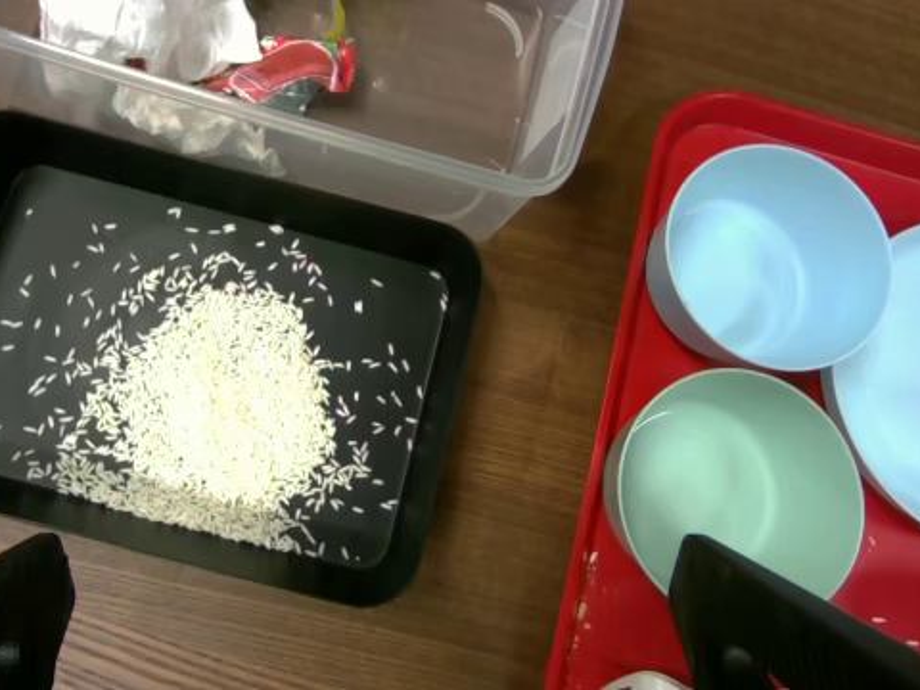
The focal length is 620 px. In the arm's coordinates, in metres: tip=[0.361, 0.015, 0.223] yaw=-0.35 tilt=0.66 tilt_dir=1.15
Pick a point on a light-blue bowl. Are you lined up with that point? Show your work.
Light-blue bowl: at (905, 391)
Where the gripper would land if it went straight down: (347, 501)
Offset right in the image ≈ 0.317 m
Offset up in the image ≈ 0.061 m
Image right, in the arm's axes = (cos(yaw), sin(yaw)) = (cos(-0.35), sin(-0.35)) = (0.939, -0.343)
Image up, in the arm's axes = (-sin(yaw), cos(yaw)) = (0.343, 0.939)
Move = offset right * image right + offset up * image up = 0.317 * (0.939, -0.343) + 0.061 * (0.343, 0.939) = (0.319, -0.051) m
Target = tip + move = (0.361, 0.015) + (0.319, -0.051) = (0.680, -0.036) m
Distance to move = sqrt(0.319^2 + (-0.051)^2) = 0.323 m
Lined up (within 0.02 m)? 0.323 >= 0.02, so no
